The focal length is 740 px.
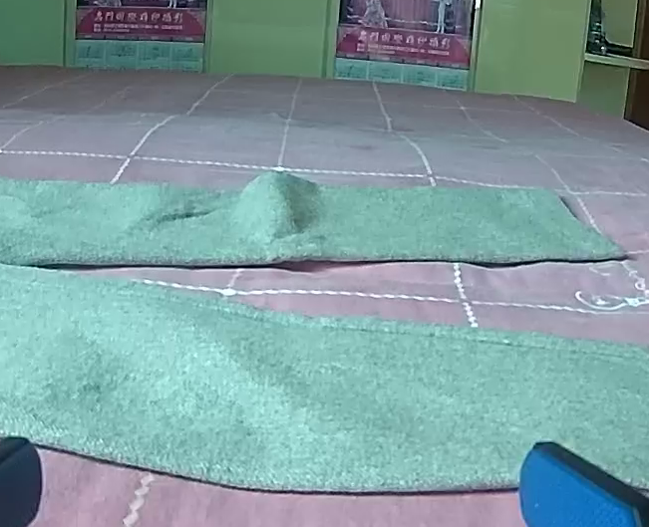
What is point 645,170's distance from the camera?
946mm

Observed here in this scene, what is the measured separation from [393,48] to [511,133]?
4.052ft

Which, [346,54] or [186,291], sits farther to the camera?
[346,54]

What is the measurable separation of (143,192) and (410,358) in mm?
371

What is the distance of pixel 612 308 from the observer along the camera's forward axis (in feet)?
1.705

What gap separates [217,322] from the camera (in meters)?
0.419

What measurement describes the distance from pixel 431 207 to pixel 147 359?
40.0 centimetres

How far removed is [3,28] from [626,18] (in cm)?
232.7

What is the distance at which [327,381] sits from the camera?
374mm

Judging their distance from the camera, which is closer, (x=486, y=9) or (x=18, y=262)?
(x=18, y=262)

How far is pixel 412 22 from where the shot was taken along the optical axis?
2240 millimetres

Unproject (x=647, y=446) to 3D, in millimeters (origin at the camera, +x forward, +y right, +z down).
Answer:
(335, 159, 89)

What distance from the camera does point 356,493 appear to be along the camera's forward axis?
296 mm

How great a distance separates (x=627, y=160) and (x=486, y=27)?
1.383 metres

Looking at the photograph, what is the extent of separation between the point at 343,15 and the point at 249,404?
2.058 metres

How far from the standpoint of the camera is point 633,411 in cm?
36.7

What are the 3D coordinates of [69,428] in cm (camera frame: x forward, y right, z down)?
(31.0, -11.2, 7.3)

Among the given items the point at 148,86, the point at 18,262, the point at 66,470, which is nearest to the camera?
the point at 66,470

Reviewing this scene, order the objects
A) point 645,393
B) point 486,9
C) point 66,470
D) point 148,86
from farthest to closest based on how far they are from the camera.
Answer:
1. point 486,9
2. point 148,86
3. point 645,393
4. point 66,470

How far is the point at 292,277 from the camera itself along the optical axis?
1.762 ft

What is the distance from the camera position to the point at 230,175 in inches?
29.88

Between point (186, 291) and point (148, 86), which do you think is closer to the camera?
point (186, 291)

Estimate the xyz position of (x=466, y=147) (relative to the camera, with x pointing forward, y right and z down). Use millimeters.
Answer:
(979, 189, -155)
